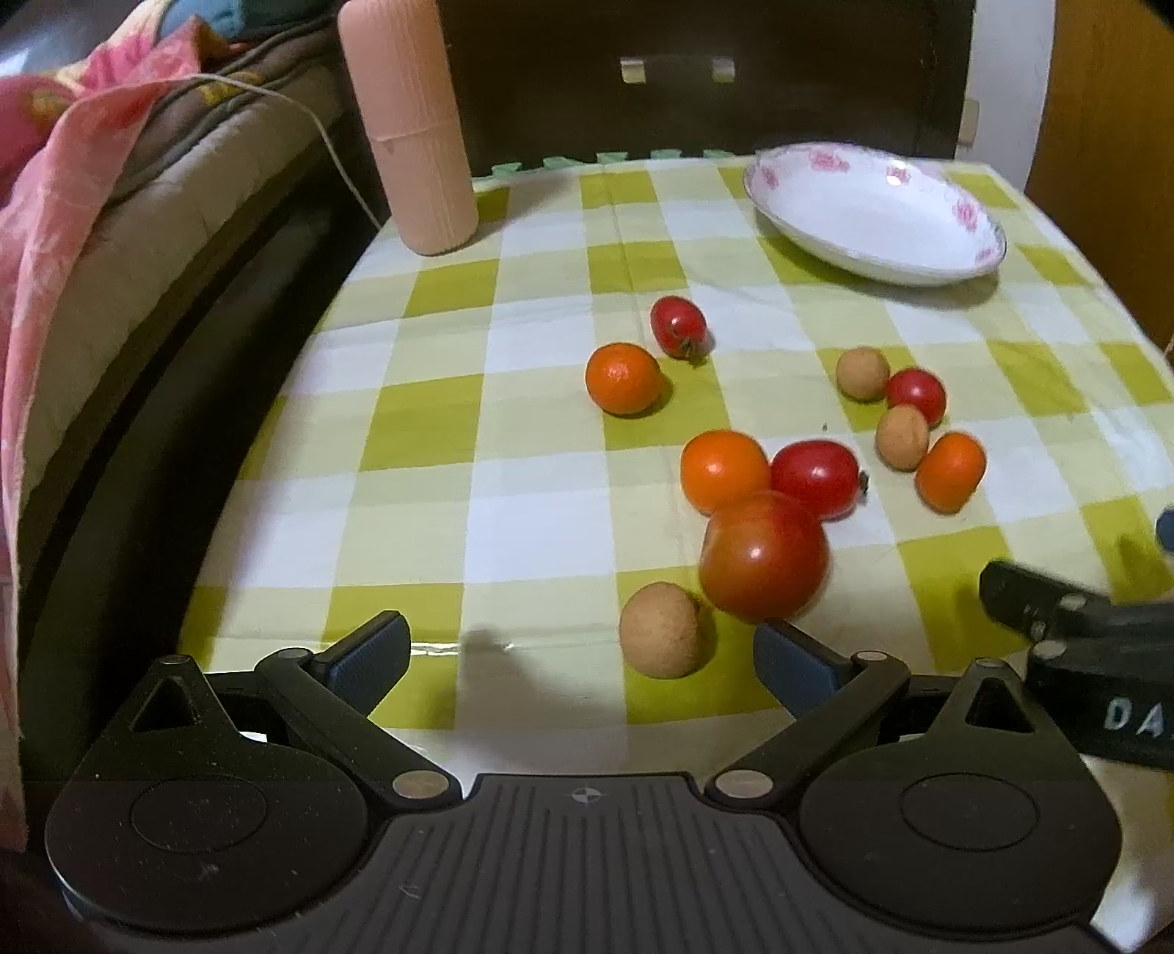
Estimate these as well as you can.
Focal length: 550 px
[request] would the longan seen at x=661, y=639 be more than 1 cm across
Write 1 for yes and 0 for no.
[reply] 1
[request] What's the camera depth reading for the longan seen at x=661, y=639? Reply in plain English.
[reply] Approximately 15.8 cm.
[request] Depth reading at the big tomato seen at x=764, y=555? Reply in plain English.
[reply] I'd estimate 15.8 cm.
